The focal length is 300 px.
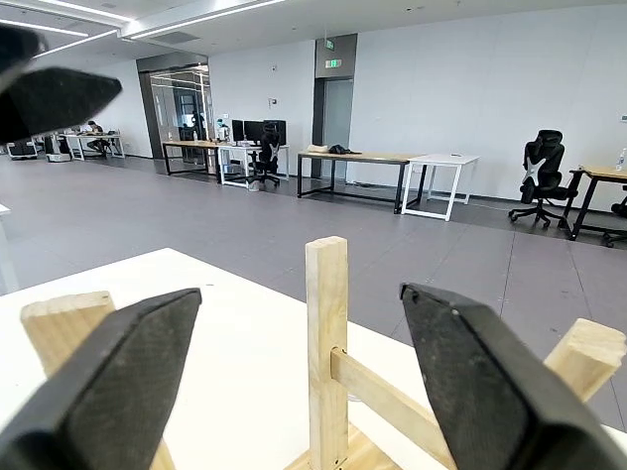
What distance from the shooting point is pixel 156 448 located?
0.069 metres

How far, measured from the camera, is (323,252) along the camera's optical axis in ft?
0.677

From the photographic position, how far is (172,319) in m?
0.079

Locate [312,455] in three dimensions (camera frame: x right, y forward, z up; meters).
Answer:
(-0.001, 0.261, -0.203)

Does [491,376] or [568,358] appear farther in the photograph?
[568,358]

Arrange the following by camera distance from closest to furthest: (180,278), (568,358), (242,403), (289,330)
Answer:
(568,358)
(242,403)
(289,330)
(180,278)

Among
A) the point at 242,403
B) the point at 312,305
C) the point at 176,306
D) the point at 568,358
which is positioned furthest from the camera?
the point at 242,403

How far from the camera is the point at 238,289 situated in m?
0.595

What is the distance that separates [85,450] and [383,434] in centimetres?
33.6

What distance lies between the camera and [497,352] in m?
0.058

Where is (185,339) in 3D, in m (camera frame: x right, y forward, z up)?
(-0.038, 0.086, -0.031)

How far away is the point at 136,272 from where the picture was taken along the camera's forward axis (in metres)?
0.662

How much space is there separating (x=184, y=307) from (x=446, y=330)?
0.234 ft

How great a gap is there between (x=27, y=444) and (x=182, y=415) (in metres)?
0.365

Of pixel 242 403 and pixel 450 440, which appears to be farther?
pixel 242 403

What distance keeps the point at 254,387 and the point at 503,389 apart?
0.379m

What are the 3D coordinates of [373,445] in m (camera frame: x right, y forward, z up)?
(0.062, 0.291, -0.215)

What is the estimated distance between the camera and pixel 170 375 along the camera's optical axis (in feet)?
0.251

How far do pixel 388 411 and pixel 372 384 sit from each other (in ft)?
0.061

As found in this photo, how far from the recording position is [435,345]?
77mm

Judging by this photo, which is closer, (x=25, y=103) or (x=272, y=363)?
(x=25, y=103)

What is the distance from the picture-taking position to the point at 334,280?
21.4 cm

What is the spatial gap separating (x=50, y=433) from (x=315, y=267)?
0.170 meters
